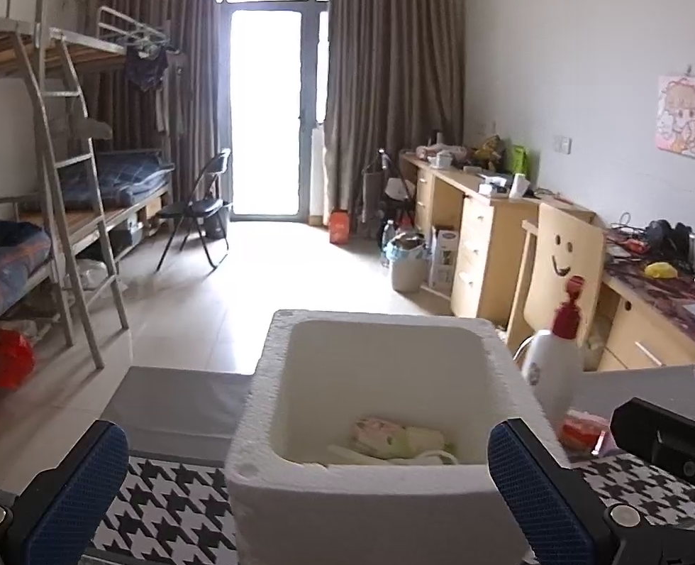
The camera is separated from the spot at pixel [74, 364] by 1632mm.
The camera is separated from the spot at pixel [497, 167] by 2720mm.
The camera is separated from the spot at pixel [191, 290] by 2447mm.
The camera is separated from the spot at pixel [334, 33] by 3189mm.
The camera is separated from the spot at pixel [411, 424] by 350mm.
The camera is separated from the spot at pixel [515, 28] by 2392mm.
